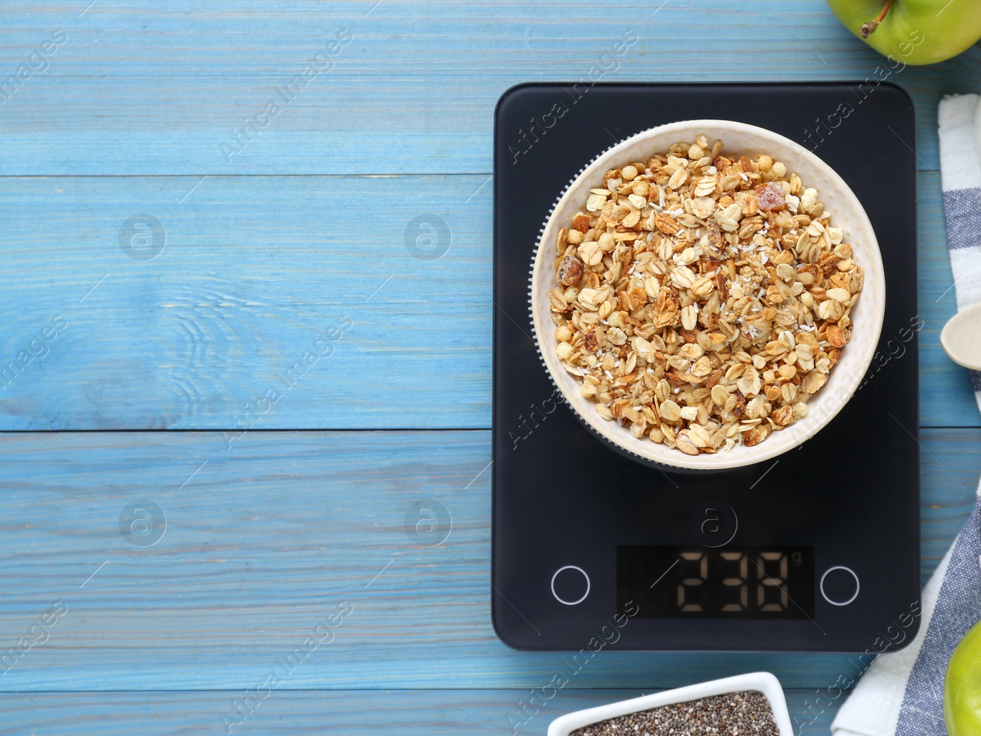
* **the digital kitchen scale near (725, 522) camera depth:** 42.0 centimeters.
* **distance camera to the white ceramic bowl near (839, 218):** 38.0 centimeters.
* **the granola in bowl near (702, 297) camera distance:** 37.3 centimeters.
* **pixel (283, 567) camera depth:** 44.7 centimeters.
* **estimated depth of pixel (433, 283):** 44.7 centimeters.
